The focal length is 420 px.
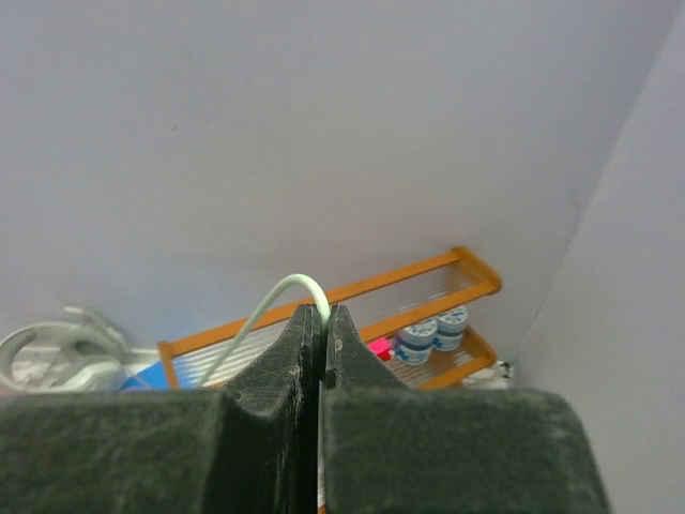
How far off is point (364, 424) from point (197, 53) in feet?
1.89

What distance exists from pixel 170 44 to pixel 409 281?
1.529 feet

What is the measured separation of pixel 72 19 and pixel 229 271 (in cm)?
40.8

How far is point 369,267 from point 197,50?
416 mm

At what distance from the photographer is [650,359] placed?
1.798 feet

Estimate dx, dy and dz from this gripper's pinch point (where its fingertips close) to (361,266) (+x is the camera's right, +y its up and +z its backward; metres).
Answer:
(0.033, 0.009, -0.584)

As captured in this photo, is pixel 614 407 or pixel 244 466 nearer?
pixel 244 466

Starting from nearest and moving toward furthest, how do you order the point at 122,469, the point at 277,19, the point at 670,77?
the point at 122,469
the point at 277,19
the point at 670,77

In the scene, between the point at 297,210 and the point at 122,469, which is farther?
the point at 297,210

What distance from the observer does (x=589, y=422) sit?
663mm

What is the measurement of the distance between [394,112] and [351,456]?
1.901 ft

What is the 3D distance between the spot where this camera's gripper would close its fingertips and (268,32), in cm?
45.9

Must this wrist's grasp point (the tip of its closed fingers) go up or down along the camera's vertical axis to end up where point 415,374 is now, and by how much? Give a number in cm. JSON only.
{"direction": "down", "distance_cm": 16.9}

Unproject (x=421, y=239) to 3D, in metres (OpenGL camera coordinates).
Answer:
(0.126, 0.035, -0.703)

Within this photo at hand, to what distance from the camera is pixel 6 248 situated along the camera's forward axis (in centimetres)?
71.2

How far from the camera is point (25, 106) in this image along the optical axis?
55.3 cm

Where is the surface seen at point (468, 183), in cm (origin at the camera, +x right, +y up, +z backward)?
(18.7, 11.7, -64.0)

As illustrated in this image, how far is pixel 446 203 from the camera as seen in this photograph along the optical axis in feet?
2.17

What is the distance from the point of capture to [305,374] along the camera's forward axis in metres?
0.09

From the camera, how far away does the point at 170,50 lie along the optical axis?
507 millimetres

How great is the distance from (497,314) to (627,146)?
0.37 m

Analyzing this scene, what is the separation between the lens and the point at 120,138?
580 mm

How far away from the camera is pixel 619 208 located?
0.61 metres

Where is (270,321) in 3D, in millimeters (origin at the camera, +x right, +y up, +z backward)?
(-101, -83, -564)

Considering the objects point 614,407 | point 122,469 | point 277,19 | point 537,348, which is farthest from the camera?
point 537,348

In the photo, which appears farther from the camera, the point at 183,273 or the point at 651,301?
the point at 183,273

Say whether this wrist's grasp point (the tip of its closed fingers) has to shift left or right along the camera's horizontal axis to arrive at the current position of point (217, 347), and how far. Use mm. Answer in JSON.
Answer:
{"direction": "left", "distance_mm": 160}
